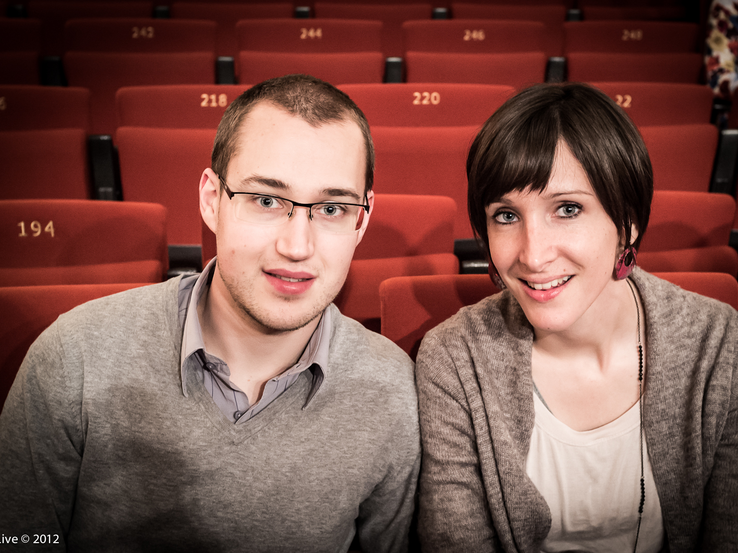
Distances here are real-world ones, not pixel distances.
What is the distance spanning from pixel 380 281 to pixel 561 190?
0.93 feet

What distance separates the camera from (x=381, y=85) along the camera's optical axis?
3.47 feet

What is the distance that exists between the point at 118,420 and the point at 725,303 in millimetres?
527

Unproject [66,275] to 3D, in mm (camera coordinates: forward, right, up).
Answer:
(671, -349, 1)

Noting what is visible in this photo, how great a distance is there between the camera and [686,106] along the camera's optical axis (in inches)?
44.5

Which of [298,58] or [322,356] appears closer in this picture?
[322,356]

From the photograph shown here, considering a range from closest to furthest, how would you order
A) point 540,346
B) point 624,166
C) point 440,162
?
point 624,166 → point 540,346 → point 440,162

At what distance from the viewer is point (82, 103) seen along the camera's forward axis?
42.4 inches

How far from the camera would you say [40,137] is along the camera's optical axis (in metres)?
0.87

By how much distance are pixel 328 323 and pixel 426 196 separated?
269mm

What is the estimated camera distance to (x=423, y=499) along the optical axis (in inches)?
19.3

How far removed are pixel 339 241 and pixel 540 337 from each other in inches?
8.5

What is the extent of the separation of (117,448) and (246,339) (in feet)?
0.42

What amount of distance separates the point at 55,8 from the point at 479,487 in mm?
1662

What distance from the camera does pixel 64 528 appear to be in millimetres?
473

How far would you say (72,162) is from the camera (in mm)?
883

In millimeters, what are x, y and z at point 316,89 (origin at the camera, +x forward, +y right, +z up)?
(465, -42, 152)

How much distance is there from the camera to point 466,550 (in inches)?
18.4

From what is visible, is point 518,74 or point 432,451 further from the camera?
point 518,74

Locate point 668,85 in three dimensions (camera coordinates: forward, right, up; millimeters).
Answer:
(1132, 603, 386)

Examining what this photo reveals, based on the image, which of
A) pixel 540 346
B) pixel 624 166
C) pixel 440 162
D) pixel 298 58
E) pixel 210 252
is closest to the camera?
pixel 624 166

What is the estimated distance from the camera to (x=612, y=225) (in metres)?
0.45

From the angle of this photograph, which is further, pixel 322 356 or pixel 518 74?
pixel 518 74
